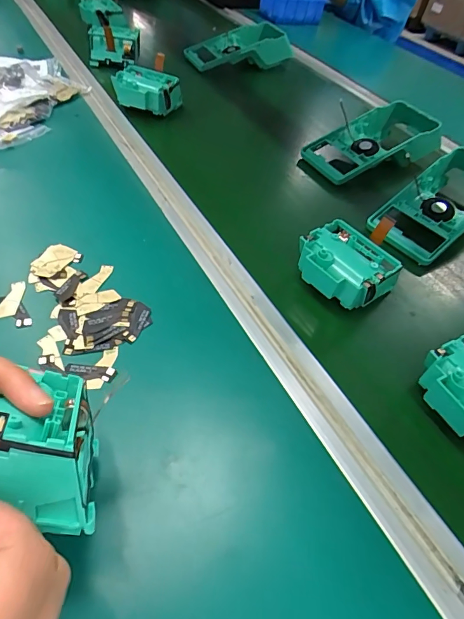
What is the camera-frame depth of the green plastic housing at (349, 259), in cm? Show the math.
Opposite edges: (302, 236), (384, 295)
Actual span parallel to the image plane ~ 9.0 cm
Apparent span = sqrt((384 - 302)**2 + (295 - 236)**2) = 101 px
Focal length ~ 390 px
Distance from the camera = focal length * actual span / apparent span = 390 * 9.0 / 101 = 34.8 cm
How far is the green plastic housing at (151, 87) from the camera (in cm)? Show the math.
Opposite edges: (111, 81), (182, 100)
Actual span parallel to the image plane ~ 10.3 cm
Apparent span = sqrt((182 - 111)**2 + (100 - 81)**2) = 73 px
Distance from the camera = focal length * actual span / apparent span = 390 * 10.3 / 73 = 55.0 cm
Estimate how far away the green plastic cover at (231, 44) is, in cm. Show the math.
Opposite edges: (185, 58), (289, 41)
Actual span parallel to the image plane ~ 19.1 cm
Apparent span = sqrt((289 - 185)**2 + (58 - 41)**2) = 105 px
Distance from the camera = focal length * actual span / apparent span = 390 * 19.1 / 105 = 70.9 cm
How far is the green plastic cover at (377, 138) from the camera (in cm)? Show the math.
Opposite edges: (301, 159), (435, 119)
Actual span parallel to the image plane ~ 18.1 cm
Apparent span = sqrt((435 - 301)**2 + (159 - 119)**2) = 140 px
Distance from the camera = focal length * actual span / apparent span = 390 * 18.1 / 140 = 50.4 cm
